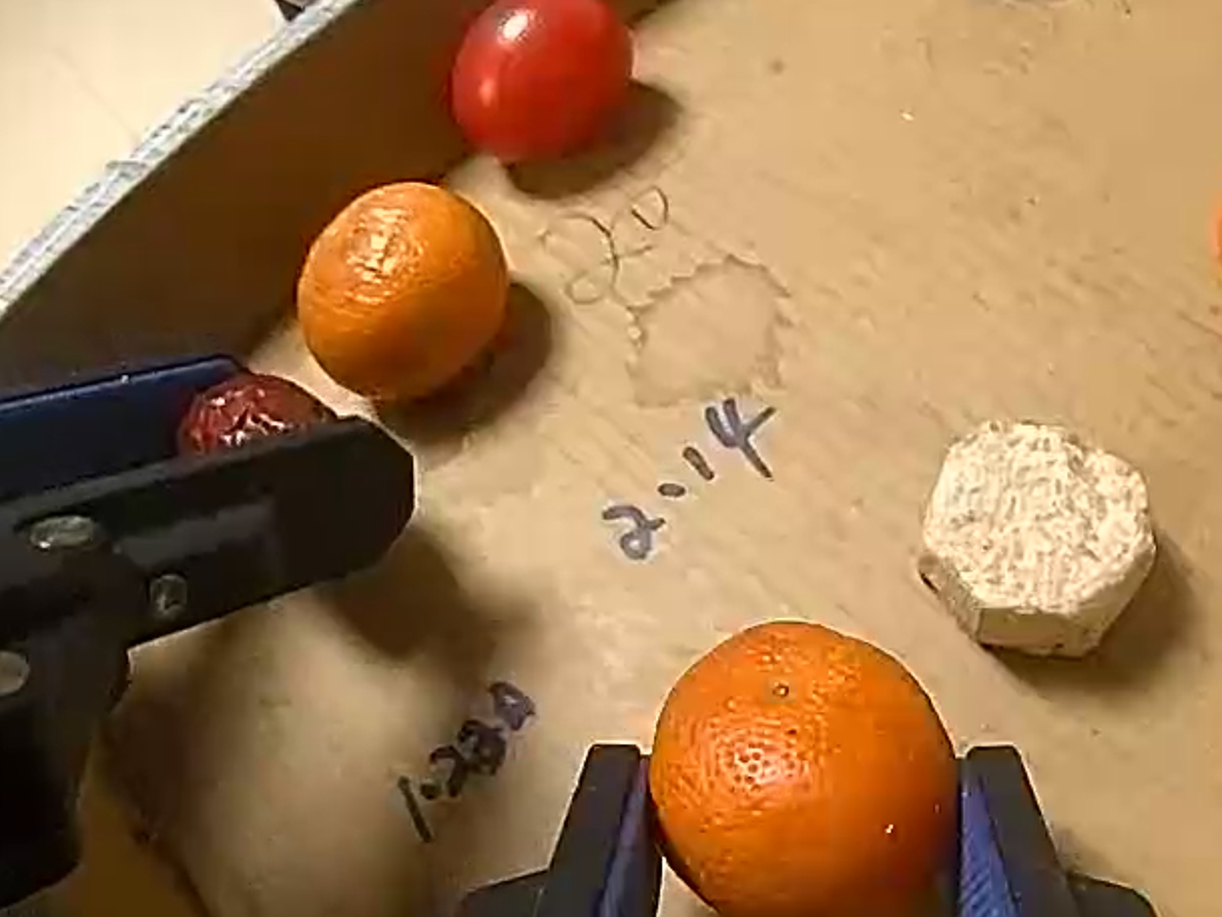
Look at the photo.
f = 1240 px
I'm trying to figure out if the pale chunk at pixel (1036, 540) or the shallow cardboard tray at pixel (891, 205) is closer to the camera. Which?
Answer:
the pale chunk
